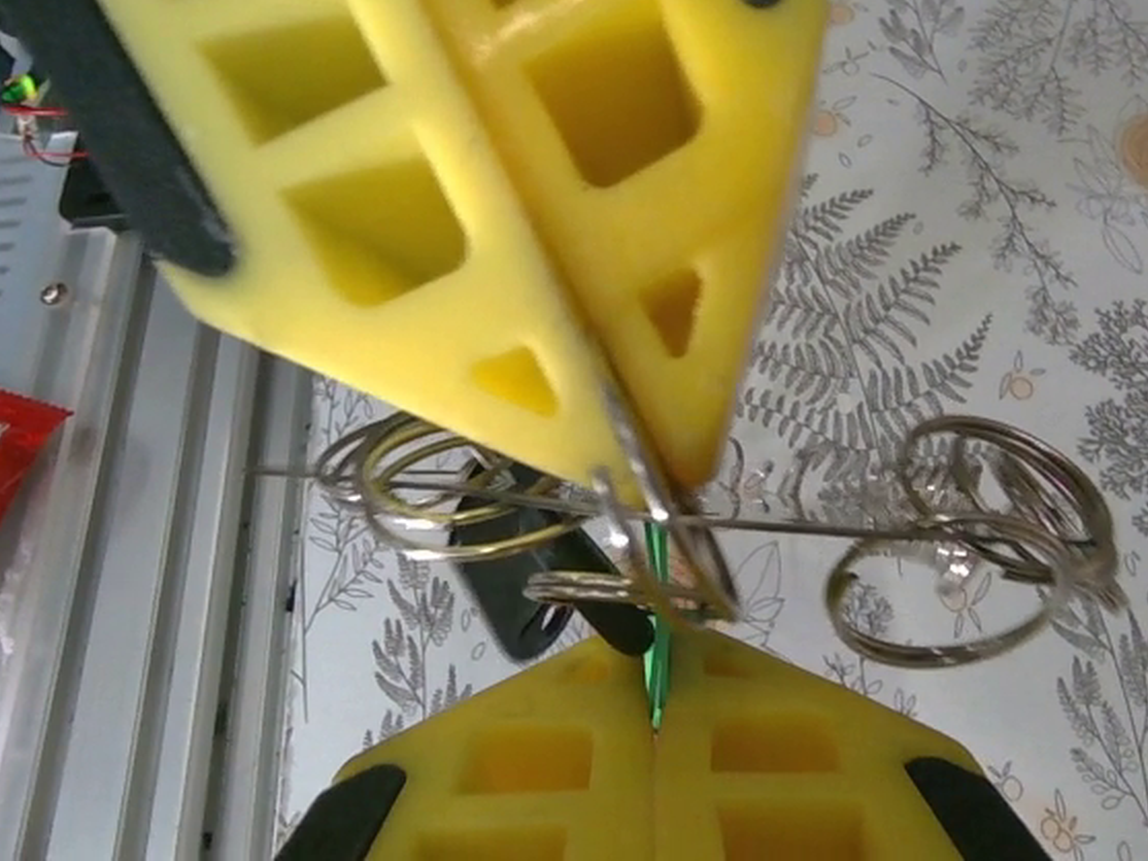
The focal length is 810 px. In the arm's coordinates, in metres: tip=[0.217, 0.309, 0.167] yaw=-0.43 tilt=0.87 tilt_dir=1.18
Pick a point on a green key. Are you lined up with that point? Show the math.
Green key: pixel (652, 660)
Spot straight below the gripper: (674, 707)
Error right in the image ~ 0.000 m
Error up in the image ~ 0.000 m
Image right, in the arm's axes = (cos(yaw), sin(yaw)) = (cos(-0.43), sin(-0.43)) = (0.909, -0.417)
Image up, in the arm's axes = (-sin(yaw), cos(yaw)) = (0.417, 0.909)
Move = error right * image right + error up * image up = 0.000 * (0.909, -0.417) + 0.000 * (0.417, 0.909) = (0.000, 0.000) m
New position = tip + move = (0.217, 0.309) + (0.000, 0.000) = (0.217, 0.309) m
Distance to move = sqrt(0.000**2 + 0.000**2) = 0.000 m
Lined up (within 0.02 m)? 0.000 < 0.02, so yes
